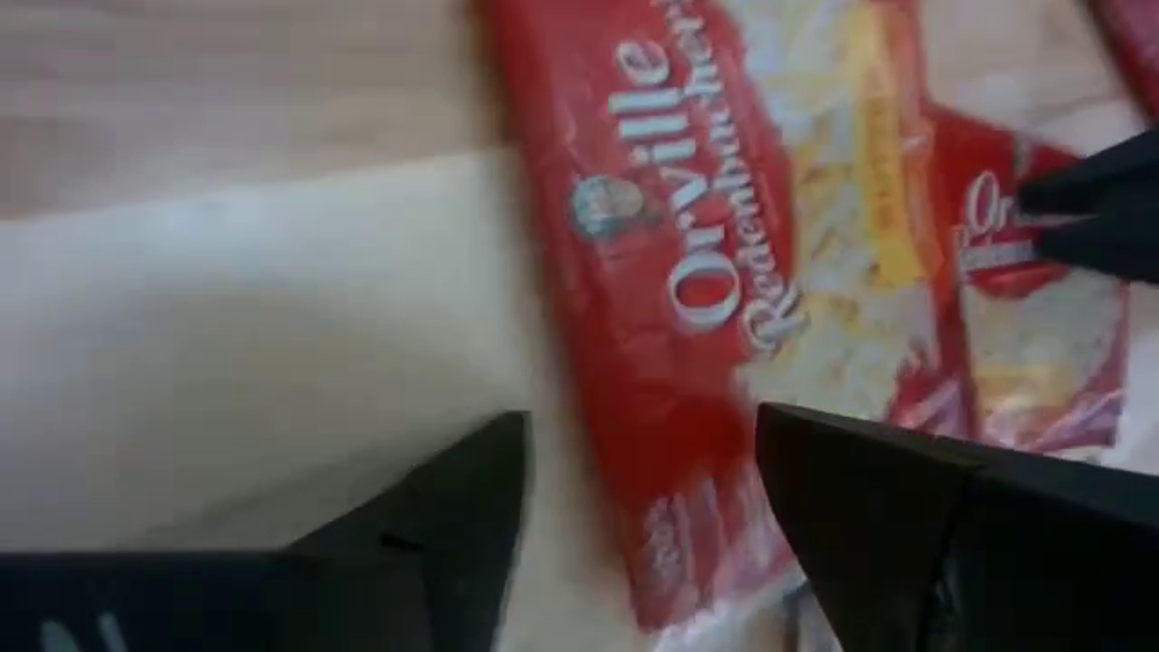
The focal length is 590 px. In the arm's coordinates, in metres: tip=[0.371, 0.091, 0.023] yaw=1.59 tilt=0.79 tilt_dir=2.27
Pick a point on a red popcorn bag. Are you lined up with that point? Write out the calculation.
Red popcorn bag: pixel (721, 118)
Going straight down, the gripper lands at: (628, 434)
Offset right in the picture ≈ 0.016 m
Offset up in the picture ≈ 0.064 m
Picture right, in the arm's axes = (cos(yaw), sin(yaw)) = (cos(1.59), sin(1.59)) = (-0.019, 1.000)
Picture up, in the arm's axes = (-sin(yaw), cos(yaw)) = (-1.000, -0.019)
Move = offset right * picture right + offset up * picture up = 0.016 * (-0.019, 1.000) + 0.064 * (-1.000, -0.019) = (-0.064, 0.015) m
Target = tip + move = (0.371, 0.091) + (-0.064, 0.015) = (0.307, 0.106) m
Length of the move = sqrt((-0.064)^2 + 0.015^2) = 0.066 m
Lined up (within 0.02 m)? 0.066 >= 0.02, so no
